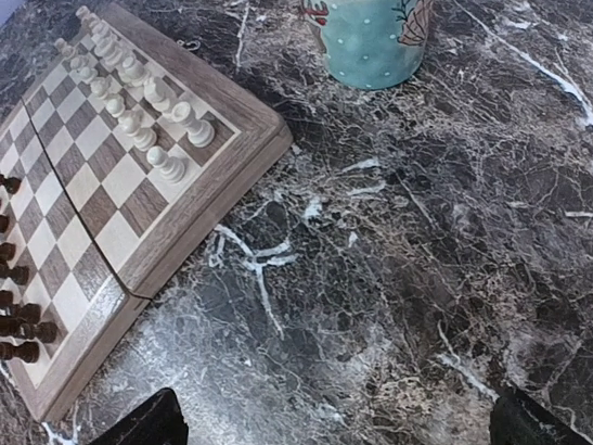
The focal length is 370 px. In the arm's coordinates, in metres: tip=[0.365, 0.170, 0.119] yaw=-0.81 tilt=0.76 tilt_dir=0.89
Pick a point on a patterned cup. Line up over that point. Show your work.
Patterned cup: at (366, 13)
Spot straight below the gripper: (362, 377)
Gap right in the picture: about 0.012 m
Gap up in the picture: about 0.175 m
Picture right, in the arm's axes = (cos(yaw), sin(yaw)) = (cos(-0.81), sin(-0.81)) = (0.689, -0.724)
Picture up, in the arm's axes = (-sin(yaw), cos(yaw)) = (0.724, 0.689)
Move = gap right * picture right + gap up * picture up = 0.012 * (0.689, -0.724) + 0.175 * (0.724, 0.689) = (0.135, 0.112) m
New position = tip + move = (0.365, 0.170) + (0.135, 0.112) = (0.500, 0.282) m
Distance to move = sqrt(0.135^2 + 0.112^2) = 0.175 m
Already lined up (within 0.02 m)? 0.175 >= 0.02, so no
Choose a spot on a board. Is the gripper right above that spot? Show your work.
Board: at (102, 231)
Spot straight below the gripper: (362, 377)
Gap right in the picture: about -0.170 m
Gap up in the picture: about 0.083 m
Picture right, in the arm's axes = (cos(yaw), sin(yaw)) = (cos(-0.81), sin(-0.81)) = (0.689, -0.724)
Picture up, in the arm's axes = (-sin(yaw), cos(yaw)) = (0.724, 0.689)
Move = gap right * picture right + gap up * picture up = -0.170 * (0.689, -0.724) + 0.083 * (0.724, 0.689) = (-0.057, 0.180) m
New position = tip + move = (0.365, 0.170) + (-0.057, 0.180) = (0.308, 0.350) m
Distance to move = sqrt((-0.057)^2 + 0.180^2) = 0.189 m
Lined up (within 0.02 m)? 0.189 >= 0.02, so no
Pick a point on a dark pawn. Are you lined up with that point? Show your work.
Dark pawn: at (27, 351)
Spot straight below the gripper: (362, 377)
Gap right in the picture: about -0.233 m
Gap up in the picture: about -0.006 m (measured in the arm's xy plane; from this camera angle, the point appears above the landing spot)
Picture right, in the arm's axes = (cos(yaw), sin(yaw)) = (cos(-0.81), sin(-0.81)) = (0.689, -0.724)
Picture up, in the arm's axes = (-sin(yaw), cos(yaw)) = (0.724, 0.689)
Move = gap right * picture right + gap up * picture up = -0.233 * (0.689, -0.724) + (-0.006) * (0.724, 0.689) = (-0.165, 0.165) m
New position = tip + move = (0.365, 0.170) + (-0.165, 0.165) = (0.200, 0.335) m
Distance to move = sqrt((-0.165)^2 + 0.165^2) = 0.233 m
Lined up (within 0.02 m)? 0.233 >= 0.02, so no
